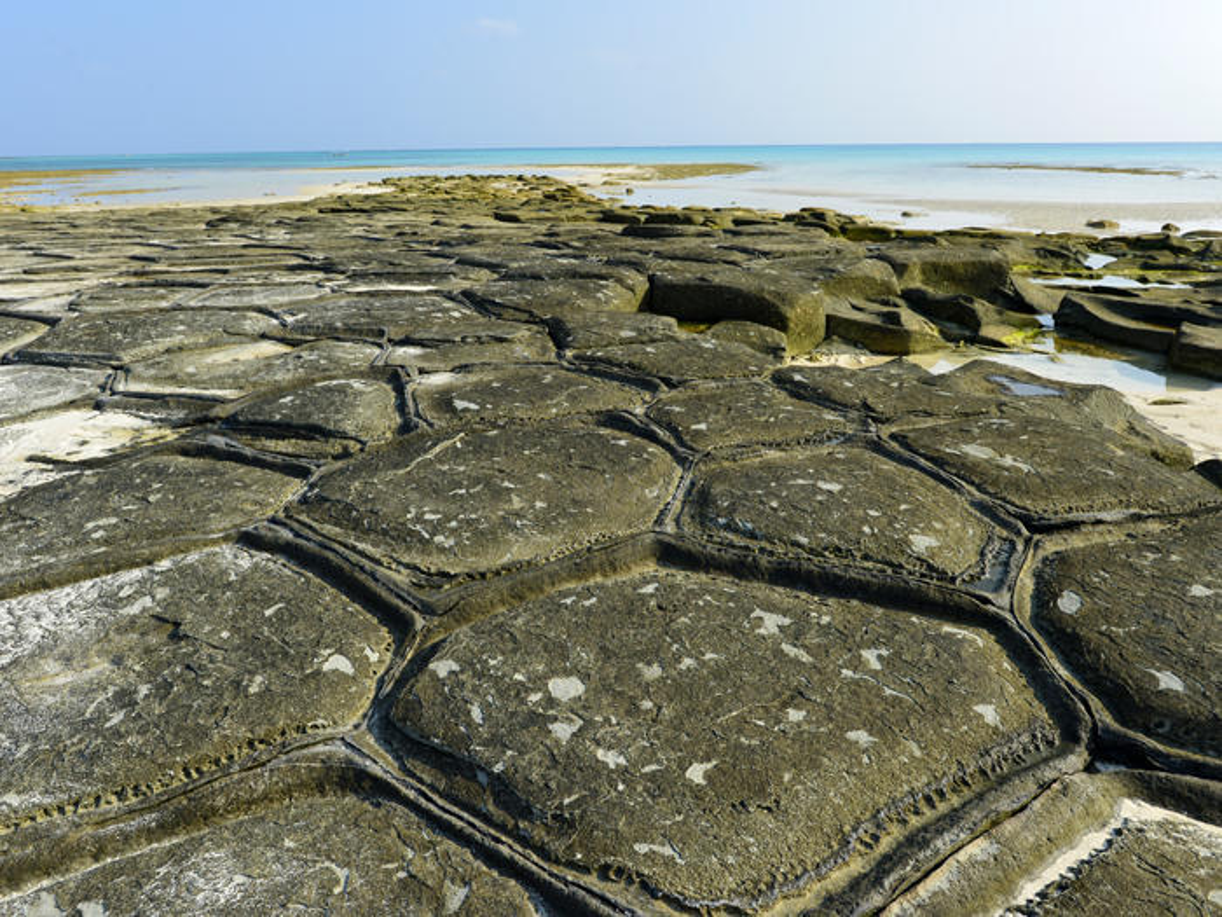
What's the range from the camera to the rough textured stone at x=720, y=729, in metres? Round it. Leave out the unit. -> 1.8
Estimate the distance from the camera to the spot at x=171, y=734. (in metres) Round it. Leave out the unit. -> 1.8
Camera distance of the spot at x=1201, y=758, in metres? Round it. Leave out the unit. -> 1.8
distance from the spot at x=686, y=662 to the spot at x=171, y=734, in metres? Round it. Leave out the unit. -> 1.0
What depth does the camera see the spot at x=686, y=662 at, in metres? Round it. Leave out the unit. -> 1.9
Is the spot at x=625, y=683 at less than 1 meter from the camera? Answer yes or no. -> no
